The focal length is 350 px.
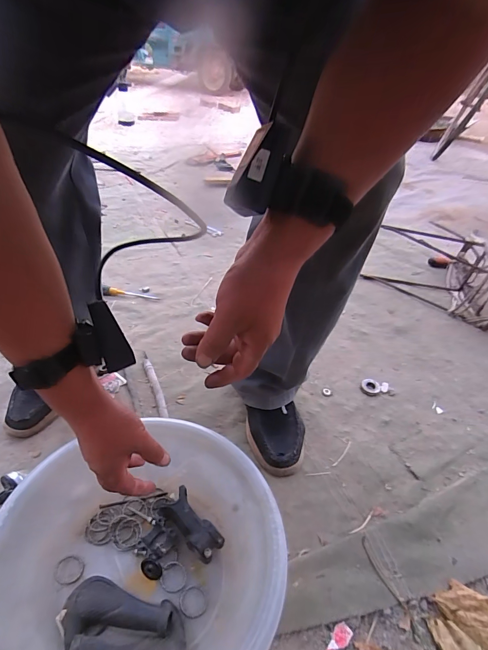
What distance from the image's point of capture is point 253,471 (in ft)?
1.497

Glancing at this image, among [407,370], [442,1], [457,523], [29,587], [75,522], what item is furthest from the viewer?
[407,370]

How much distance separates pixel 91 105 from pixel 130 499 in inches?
20.92

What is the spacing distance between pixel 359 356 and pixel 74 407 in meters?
0.698

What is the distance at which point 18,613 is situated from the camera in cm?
33.4

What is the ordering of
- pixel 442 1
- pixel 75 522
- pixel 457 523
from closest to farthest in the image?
pixel 442 1 → pixel 75 522 → pixel 457 523

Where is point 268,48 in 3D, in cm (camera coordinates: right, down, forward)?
(2.4, -30.4, 42.1)

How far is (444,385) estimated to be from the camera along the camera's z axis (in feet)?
2.615

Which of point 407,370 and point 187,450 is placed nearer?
point 187,450

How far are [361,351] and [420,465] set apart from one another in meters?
0.315

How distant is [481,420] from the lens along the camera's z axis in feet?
2.374

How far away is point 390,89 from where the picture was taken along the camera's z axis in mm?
295

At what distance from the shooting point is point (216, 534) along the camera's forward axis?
45.0cm

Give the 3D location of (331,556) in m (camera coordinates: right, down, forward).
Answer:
(0.126, 0.339, 0.486)

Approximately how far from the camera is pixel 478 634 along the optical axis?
0.419 m

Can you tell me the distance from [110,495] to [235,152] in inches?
79.08

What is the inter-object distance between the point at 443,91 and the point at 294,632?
58.2cm

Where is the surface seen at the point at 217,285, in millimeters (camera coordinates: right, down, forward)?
(-80, -106, 998)

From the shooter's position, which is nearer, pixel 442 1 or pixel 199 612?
pixel 442 1

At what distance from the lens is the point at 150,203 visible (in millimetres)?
1533

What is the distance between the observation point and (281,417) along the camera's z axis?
0.631 meters

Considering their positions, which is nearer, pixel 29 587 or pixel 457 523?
pixel 29 587

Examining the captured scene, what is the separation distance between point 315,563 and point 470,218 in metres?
1.784
